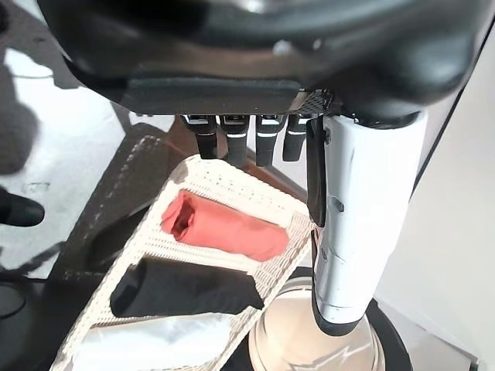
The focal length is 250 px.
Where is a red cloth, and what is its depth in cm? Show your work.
Position in the image: (224, 229)
Opposite edges: (217, 248), (232, 208)
Span in the image = sqrt((232 - 217)^2 + (248 - 208)^2) = 43 px
Physical span ≈ 6.3 cm
Depth = focal length * physical span / span in the image = 250 * 6.3 / 43 = 36.6 cm
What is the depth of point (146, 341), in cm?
40.2
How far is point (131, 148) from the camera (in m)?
0.607
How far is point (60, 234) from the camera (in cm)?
57.4
